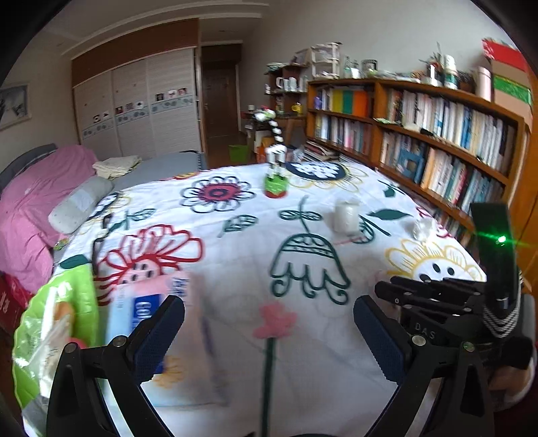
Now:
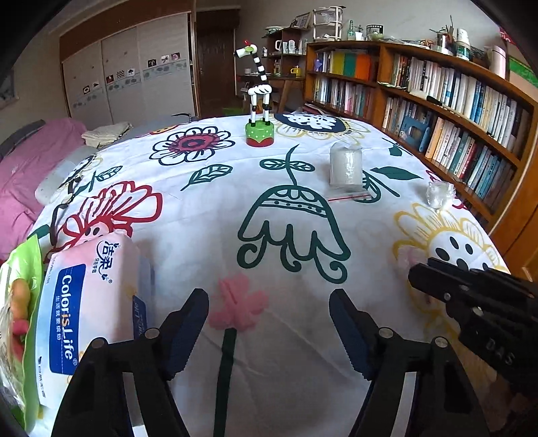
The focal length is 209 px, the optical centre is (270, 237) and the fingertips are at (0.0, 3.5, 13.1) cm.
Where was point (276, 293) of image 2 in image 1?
[300, 313]
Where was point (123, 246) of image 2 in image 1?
[193, 282]
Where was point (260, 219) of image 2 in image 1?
[284, 261]
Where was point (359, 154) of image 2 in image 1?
[356, 206]
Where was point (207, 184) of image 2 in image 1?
[239, 233]
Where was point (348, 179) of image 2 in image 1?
[348, 227]
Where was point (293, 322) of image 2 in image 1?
[313, 332]
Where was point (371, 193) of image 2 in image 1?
[367, 235]
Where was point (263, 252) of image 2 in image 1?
[288, 285]
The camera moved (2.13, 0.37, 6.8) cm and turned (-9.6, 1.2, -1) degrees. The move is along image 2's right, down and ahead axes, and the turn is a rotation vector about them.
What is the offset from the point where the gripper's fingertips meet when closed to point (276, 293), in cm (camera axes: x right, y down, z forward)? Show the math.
In image 1: (300, 313)
Lens distortion: too large to triangulate
Depth by eye ≈ 14.5 cm
Right of the camera = (x - centre x) × depth / focal length = (276 - 270) × 14.5 / 209 = 0.4 cm
Down from the camera = (y - centre y) × depth / focal length = (293 - 237) × 14.5 / 209 = 3.9 cm
From the fingertips = (right, down, depth) - fingertips = (0.4, 3.9, 14.5) - (0.0, 3.5, 13.1) = (0.4, 0.4, 1.4) cm
Between the fingers? maybe
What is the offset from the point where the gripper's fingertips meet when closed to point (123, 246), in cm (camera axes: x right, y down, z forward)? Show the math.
In image 1: (193, 282)
Lens distortion: too large to triangulate
Depth by eye ≈ 11.3 cm
Right of the camera ≈ -9.8 cm
Down from the camera ≈ 0.6 cm
From the fingertips = (right, down, depth) - fingertips = (-9.8, 0.6, 11.3) - (0.0, 3.5, 13.1) = (-9.8, -2.9, -1.8) cm
Between the fingers? no
